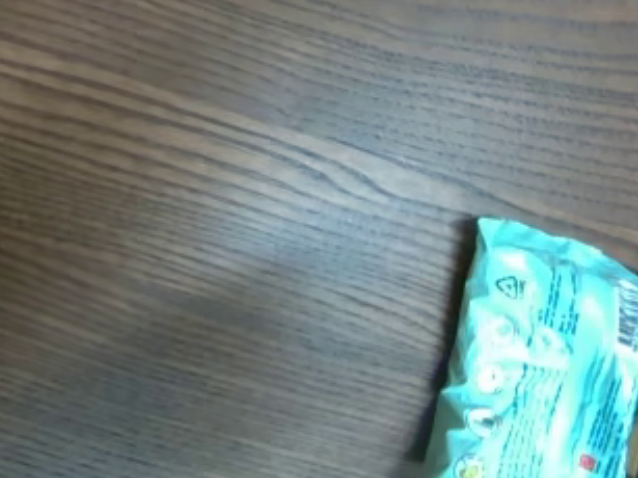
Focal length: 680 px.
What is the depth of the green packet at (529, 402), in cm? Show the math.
Real span ≈ 6.8 cm
Opposite edges: (448, 384), (631, 425)
Span in pixels = √((631 − 448)² + (425 − 384)²) = 188 px
Distance = focal length × real span / span in pixels = 680 × 6.8 / 188 = 24.6 cm
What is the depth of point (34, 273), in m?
0.257
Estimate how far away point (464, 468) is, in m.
0.244
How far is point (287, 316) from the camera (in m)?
0.266
